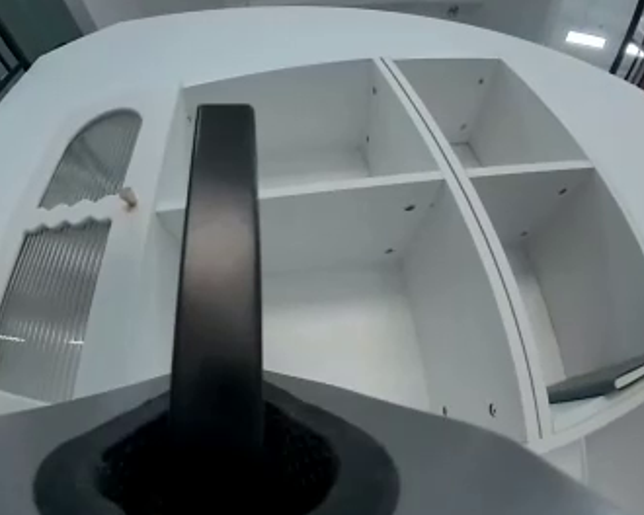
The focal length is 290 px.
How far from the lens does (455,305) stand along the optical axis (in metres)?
0.398

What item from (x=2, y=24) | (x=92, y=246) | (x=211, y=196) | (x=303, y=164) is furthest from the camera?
(x=2, y=24)

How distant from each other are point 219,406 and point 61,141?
0.644 m

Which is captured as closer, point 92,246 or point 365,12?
point 92,246

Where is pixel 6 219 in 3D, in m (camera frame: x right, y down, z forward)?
(-1.023, -0.101, 0.610)

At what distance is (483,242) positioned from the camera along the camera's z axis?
1.120ft

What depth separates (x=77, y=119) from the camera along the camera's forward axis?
0.433m

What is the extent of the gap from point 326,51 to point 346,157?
638 millimetres

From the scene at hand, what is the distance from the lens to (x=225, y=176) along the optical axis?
6.9cm

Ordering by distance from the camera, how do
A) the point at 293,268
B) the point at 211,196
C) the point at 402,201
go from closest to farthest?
the point at 211,196, the point at 402,201, the point at 293,268

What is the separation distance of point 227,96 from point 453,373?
2.036 feet

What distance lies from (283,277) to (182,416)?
51.2 centimetres

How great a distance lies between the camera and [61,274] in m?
0.289

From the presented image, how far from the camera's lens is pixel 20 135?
838 millimetres

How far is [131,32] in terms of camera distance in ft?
4.437

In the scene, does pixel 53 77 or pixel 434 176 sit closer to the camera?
pixel 434 176

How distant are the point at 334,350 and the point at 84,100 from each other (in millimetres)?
1445

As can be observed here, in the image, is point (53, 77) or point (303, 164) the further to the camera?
point (53, 77)

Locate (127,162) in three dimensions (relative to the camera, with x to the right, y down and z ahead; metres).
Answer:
(-0.299, -0.148, 0.377)

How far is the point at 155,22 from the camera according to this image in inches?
54.74

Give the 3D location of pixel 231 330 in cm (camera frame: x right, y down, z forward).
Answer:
(-2.1, 1.8, 6.9)

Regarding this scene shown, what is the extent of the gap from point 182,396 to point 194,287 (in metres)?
0.027

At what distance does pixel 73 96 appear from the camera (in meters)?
0.967
